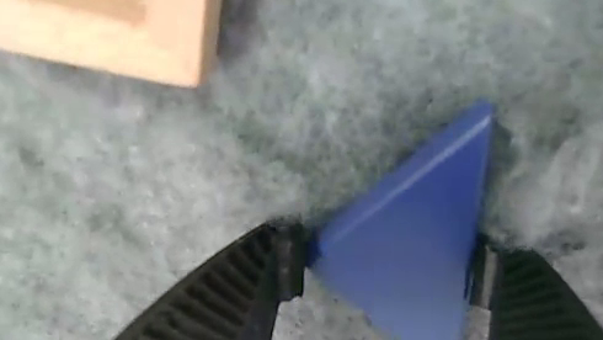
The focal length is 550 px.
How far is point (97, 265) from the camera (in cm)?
13.3
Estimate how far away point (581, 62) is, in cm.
10.4
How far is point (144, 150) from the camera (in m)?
0.118
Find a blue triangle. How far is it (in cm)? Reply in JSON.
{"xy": [415, 242], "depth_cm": 11.5}
